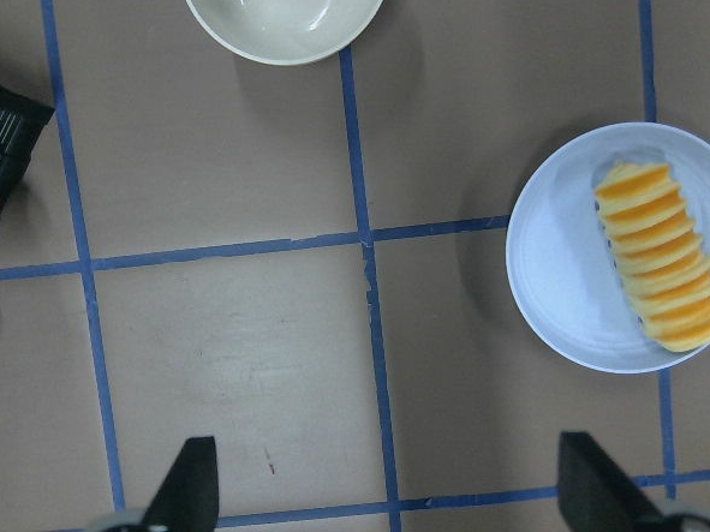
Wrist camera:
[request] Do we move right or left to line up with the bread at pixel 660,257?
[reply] The answer is right.
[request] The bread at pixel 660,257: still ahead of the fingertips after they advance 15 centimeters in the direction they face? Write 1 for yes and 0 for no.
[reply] 1
